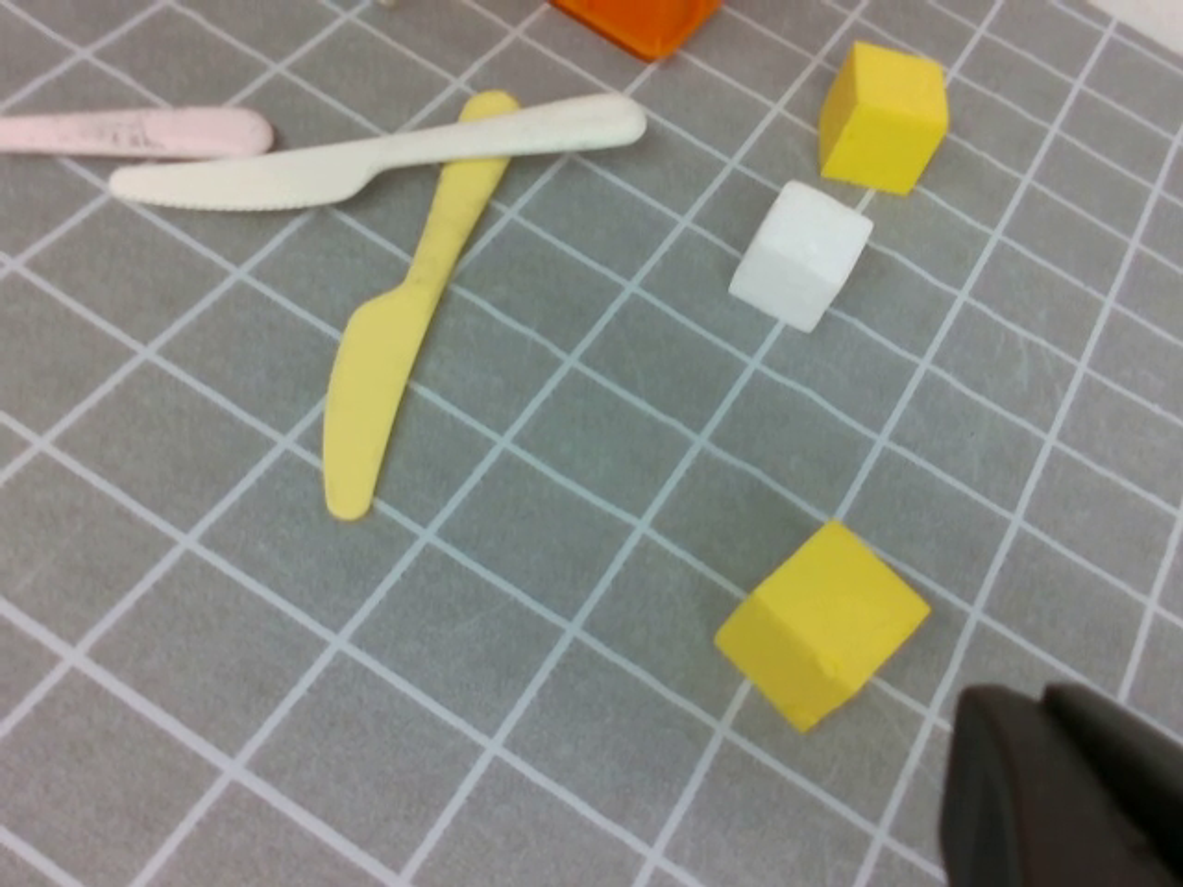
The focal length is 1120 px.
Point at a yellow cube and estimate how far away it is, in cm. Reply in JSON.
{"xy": [817, 623], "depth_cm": 28.0}
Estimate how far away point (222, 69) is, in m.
0.381
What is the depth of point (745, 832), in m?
0.285
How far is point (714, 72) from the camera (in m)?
0.438
